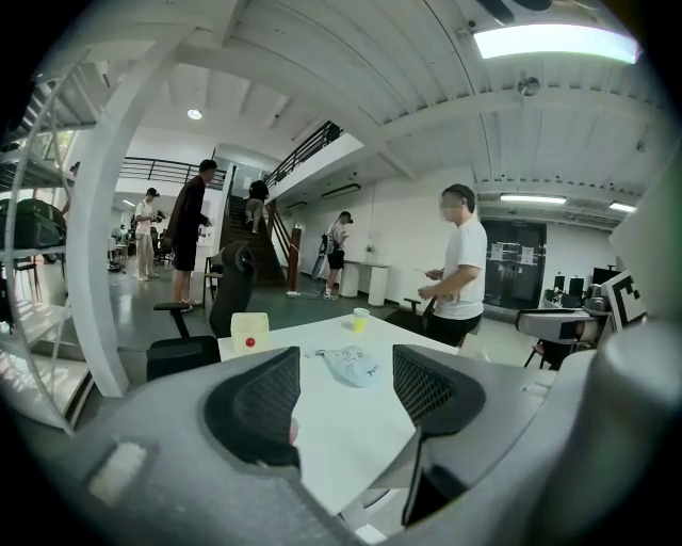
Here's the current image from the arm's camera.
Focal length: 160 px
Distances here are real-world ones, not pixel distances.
Between the spot at pixel (x=361, y=190) and the spot at pixel (x=347, y=192), how far is it?
around 0.39 m

Are the camera and the spot at pixel (x=404, y=210) more than 1 m apart?
yes

The spot at pixel (x=358, y=212) or the spot at pixel (x=331, y=247): which one is farther away from the camera?
the spot at pixel (x=358, y=212)

